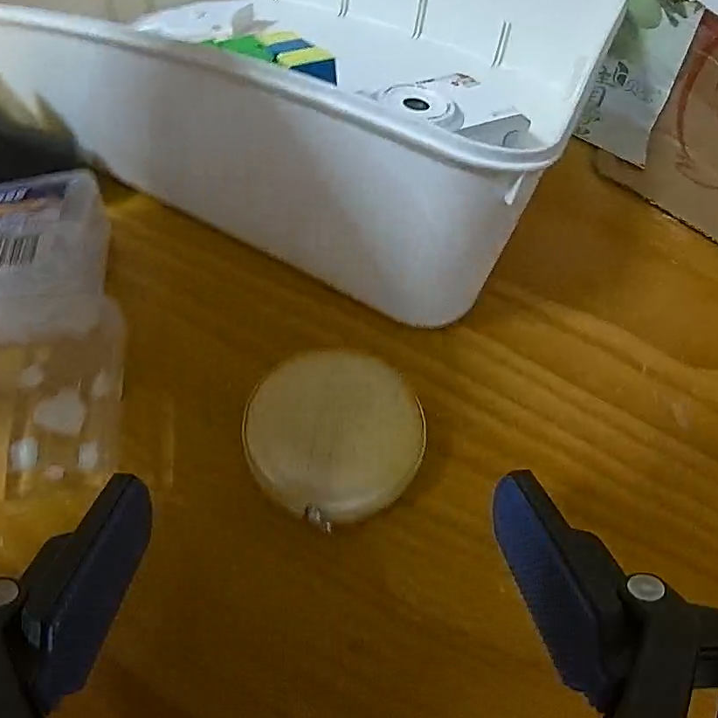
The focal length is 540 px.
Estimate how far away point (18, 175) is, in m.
0.190
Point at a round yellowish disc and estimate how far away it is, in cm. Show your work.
Pixel: (333, 426)
Opposite edges: (244, 437), (424, 437)
Apparent span = 424 - 244 = 180 px
True span: about 5.2 cm
Depth = focal length * true span / apparent span = 540 * 5.2 / 180 = 15.6 cm
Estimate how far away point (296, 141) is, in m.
0.149
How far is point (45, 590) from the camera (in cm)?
7.1
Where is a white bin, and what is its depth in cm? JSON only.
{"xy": [386, 205], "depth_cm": 15.0}
